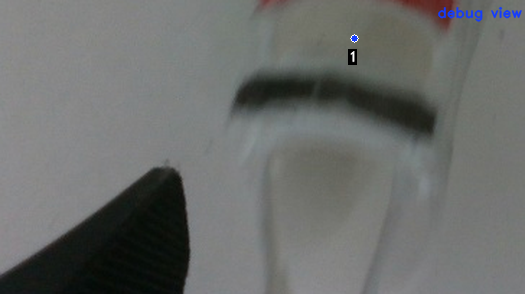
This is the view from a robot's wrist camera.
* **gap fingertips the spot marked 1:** 0.036 m
